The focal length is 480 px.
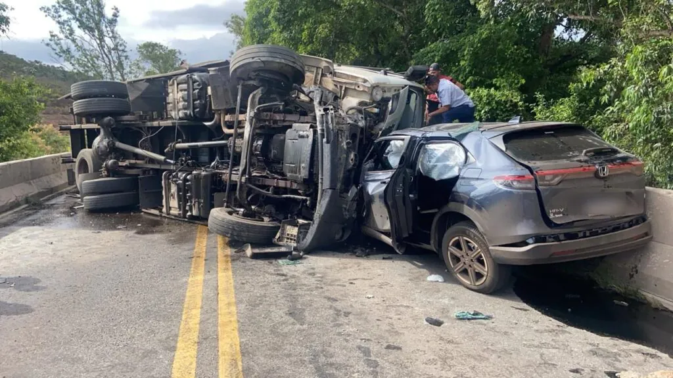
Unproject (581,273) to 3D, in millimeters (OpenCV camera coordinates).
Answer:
(2762, 950, 5406)

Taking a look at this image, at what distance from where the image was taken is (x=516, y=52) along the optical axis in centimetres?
1123

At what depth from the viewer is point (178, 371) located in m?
3.31

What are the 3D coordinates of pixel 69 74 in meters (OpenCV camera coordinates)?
(-27.28, -11.71, 49.06)

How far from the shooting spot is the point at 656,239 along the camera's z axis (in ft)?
15.5

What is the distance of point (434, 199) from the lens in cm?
538

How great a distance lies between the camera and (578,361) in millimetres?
3473

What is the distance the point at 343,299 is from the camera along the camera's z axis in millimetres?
4738

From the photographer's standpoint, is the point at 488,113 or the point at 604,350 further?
the point at 488,113

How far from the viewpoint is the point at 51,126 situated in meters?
28.4

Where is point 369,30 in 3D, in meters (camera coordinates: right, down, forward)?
(1.01, -4.82, 14.59)

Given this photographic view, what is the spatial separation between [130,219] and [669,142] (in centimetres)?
879

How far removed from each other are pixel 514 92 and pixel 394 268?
20.4 feet

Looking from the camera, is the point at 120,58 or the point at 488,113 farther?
the point at 120,58

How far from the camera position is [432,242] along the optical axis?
5438mm

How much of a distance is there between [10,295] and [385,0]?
490 inches

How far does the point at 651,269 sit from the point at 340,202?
345cm

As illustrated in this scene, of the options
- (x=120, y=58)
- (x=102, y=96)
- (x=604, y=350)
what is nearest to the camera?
(x=604, y=350)

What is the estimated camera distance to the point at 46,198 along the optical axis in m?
11.7

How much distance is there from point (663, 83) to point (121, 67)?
45.6m

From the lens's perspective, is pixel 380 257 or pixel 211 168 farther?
pixel 211 168

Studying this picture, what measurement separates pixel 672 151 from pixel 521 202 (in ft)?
9.12

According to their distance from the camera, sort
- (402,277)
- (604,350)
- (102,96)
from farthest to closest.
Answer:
(102,96) > (402,277) > (604,350)
